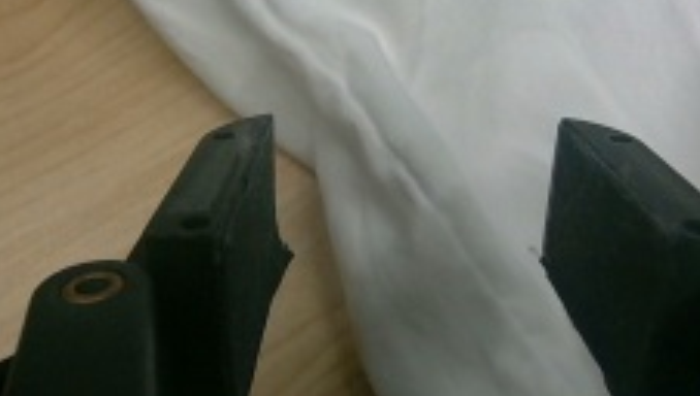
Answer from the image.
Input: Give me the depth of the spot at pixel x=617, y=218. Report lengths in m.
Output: It's about 0.084 m away.
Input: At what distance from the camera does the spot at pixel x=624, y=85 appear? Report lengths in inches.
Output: Roughly 6.7 in from the viewpoint.
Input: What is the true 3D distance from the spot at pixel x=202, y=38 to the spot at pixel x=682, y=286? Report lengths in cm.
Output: About 12.7 cm.
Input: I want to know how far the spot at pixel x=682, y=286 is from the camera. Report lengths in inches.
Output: Approximately 2.9 in.
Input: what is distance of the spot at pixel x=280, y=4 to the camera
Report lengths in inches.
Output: About 6.5 in from the camera.
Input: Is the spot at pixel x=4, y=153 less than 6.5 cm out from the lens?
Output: no
